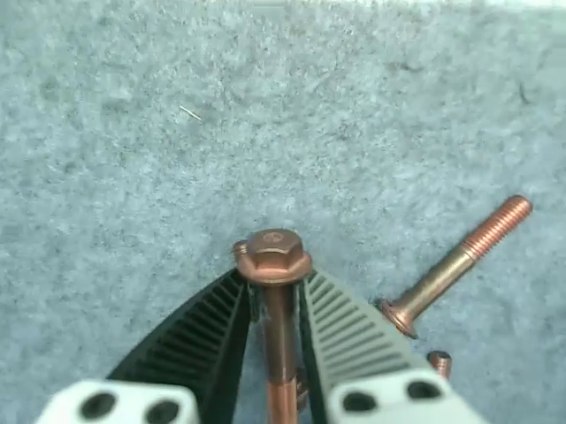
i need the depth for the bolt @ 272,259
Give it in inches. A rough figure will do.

Roughly 4 inches.

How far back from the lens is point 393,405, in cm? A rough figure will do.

Roughly 7 centimeters.

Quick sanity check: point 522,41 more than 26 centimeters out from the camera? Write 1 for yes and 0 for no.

0

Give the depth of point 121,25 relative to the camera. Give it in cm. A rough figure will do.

Roughly 14 centimeters.

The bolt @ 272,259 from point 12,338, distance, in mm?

Roughly 134 millimeters.

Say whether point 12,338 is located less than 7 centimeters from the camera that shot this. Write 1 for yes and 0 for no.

0

